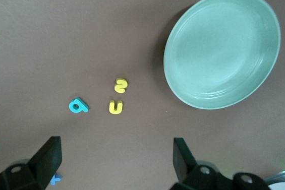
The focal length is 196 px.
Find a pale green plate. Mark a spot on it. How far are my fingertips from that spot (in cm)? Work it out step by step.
Where the fingertips would meet: at (119, 142), depth ≈ 16.4 cm
Pale green plate: at (221, 50), depth ≈ 33.3 cm
Ahead = object depth − fingertip depth = 33.3 − 16.4 = 16.9 cm
Right of the fingertips ≈ 16.5 cm
Down from the fingertips ≈ -9.5 cm
Straight-line distance = √(ahead² + right² + down²) = √(16.9² + 16.5² + (-9.5)²) = 25.5 cm
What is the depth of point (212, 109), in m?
0.346
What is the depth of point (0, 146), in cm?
36.2
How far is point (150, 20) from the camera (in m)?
0.307
